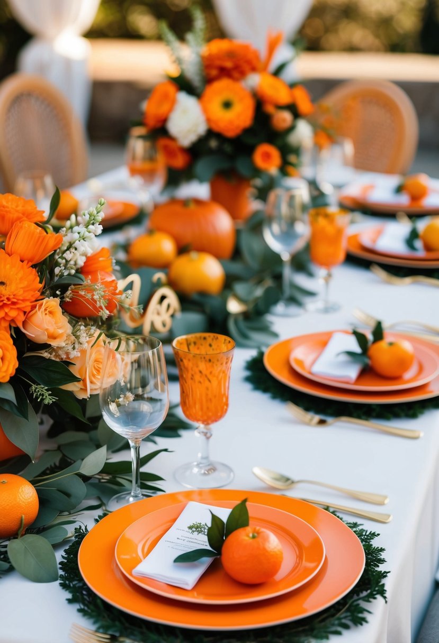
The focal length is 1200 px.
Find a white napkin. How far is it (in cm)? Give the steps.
Position in the image: (179, 545)
Endpoints: (158, 579), (211, 507)
Size in pixels = √((211 − 158)² + (579 − 507)²) = 89 px
Physical size ≈ 9.2 cm
Distance from the camera = focal length × physical size ÷ size in pixels = 1200 × 9.2 ÷ 89 = 124.0 cm
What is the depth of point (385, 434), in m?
1.539
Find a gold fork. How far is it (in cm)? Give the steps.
Position in the image: (351, 421)
Endpoints: (290, 412), (421, 434)
Size in pixels = √((421 − 290)² + (434 − 412)²) = 133 px
Physical size ≈ 17.3 cm
Distance from the camera = focal length × physical size ÷ size in pixels = 1200 × 17.3 ÷ 133 = 156.1 cm
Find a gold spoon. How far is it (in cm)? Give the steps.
Position in the image: (290, 484)
Endpoints: (251, 470), (388, 500)
Size in pixels = √((388 − 251)² + (500 − 470)²) = 140 px
Physical size ≈ 16.4 cm
Distance from the camera = focal length × physical size ÷ size in pixels = 1200 × 16.4 ÷ 140 = 140.6 cm
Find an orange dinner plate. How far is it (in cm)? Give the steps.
Position in the image: (226, 615)
Endpoints: (80, 566), (364, 566)
Size in pixels = 364 − 80 = 284 px
Physical size ≈ 28.5 cm
Distance from the camera = focal length × physical size ÷ size in pixels = 1200 × 28.5 ÷ 284 = 120.4 cm
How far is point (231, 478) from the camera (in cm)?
142.6
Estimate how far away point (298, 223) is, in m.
1.983
